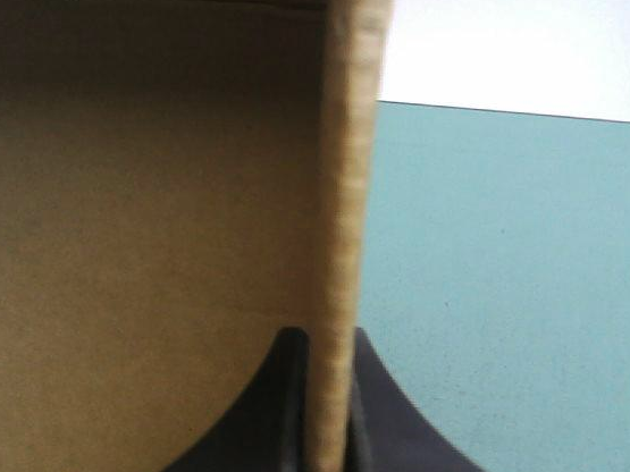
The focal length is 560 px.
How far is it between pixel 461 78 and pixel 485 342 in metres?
0.279

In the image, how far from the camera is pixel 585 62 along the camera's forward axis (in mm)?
552

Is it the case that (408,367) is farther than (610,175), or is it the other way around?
(610,175)

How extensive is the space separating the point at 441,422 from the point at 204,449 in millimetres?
365

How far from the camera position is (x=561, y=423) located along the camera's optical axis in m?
0.406

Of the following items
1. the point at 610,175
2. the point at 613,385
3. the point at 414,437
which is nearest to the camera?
the point at 414,437

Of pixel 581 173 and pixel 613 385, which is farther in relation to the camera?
pixel 581 173

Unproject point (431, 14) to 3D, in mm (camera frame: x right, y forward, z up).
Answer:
(119, 571, 227)

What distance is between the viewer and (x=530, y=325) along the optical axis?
0.442 m

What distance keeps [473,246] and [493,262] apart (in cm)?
2.1

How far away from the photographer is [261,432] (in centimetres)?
8.0

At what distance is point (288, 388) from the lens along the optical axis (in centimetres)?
9.2

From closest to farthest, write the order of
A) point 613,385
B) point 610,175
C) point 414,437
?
point 414,437 → point 613,385 → point 610,175

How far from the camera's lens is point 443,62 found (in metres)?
0.574

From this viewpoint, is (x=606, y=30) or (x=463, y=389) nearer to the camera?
(x=463, y=389)

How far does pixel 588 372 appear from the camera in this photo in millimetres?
423

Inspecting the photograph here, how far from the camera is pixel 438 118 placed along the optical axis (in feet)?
1.806

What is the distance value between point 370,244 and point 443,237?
2.48 inches

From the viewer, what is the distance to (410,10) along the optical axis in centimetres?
57.4

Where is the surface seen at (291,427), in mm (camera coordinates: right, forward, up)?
(-3, 82, -27)

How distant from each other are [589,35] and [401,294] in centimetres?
32.6

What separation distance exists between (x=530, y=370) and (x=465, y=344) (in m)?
0.049

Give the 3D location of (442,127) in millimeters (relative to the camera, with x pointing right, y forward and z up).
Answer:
(124, 545, 106)
